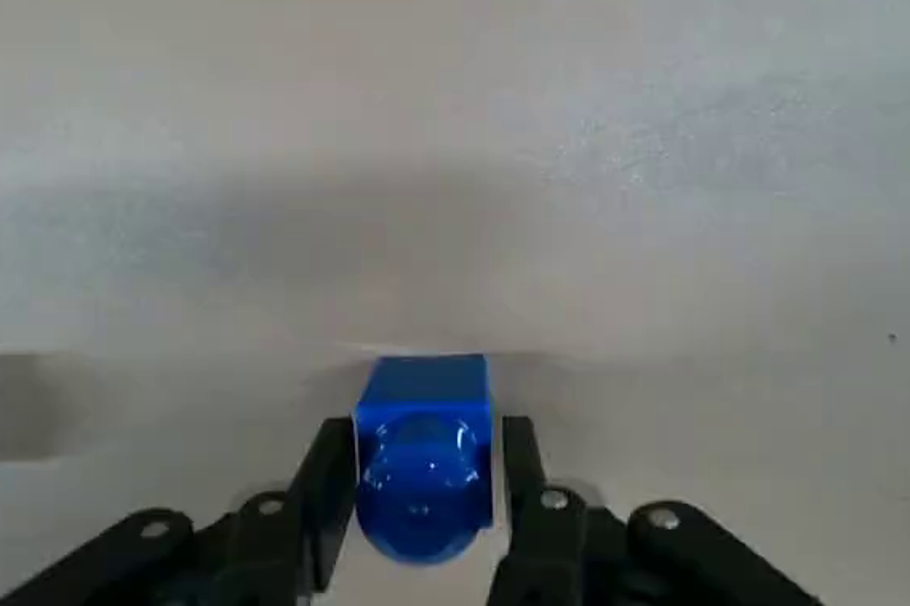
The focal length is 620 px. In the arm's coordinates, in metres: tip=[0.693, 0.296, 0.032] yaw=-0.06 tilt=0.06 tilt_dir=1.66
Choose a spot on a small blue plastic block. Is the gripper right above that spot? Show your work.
Small blue plastic block: at (423, 414)
Where the gripper would land: (431, 441)
Offset right in the picture ≈ -0.002 m
Offset up in the picture ≈ 0.011 m
Picture right, in the arm's axes = (cos(yaw), sin(yaw)) = (cos(-0.06), sin(-0.06)) = (0.998, -0.060)
Picture up, in the arm's axes = (-sin(yaw), cos(yaw)) = (0.060, 0.998)
Move = offset right × picture right + offset up × picture up = -0.002 × (0.998, -0.060) + 0.011 × (0.060, 0.998) = (-0.001, 0.011) m
New position = tip + move = (0.693, 0.296) + (-0.001, 0.011) = (0.692, 0.307) m
Length of the move = √((-0.001)² + 0.011²) = 0.011 m
Lined up (within 0.02 m)? 0.011 < 0.02, so yes
